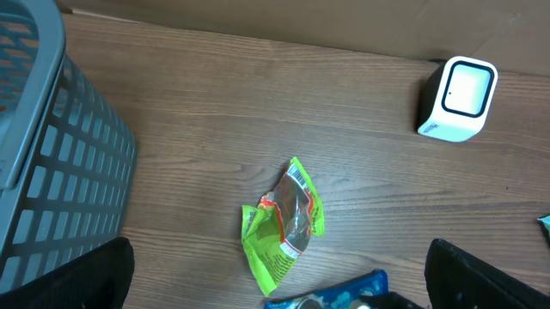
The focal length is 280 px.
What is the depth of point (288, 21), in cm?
50.5
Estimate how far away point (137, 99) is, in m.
0.50
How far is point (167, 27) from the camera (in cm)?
54.3
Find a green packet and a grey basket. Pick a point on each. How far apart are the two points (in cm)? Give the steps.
Green packet: at (281, 222), depth ≈ 40.5 cm
Grey basket: at (67, 144), depth ≈ 27.4 cm
Difference in the image plane ≈ 24.0 cm
Depth difference = 40.5 − 27.4 = 13.1 cm
Total distance = √(difference in the image plane² + depth difference²) = √(24.0² + 13.1²) = 27.3 cm
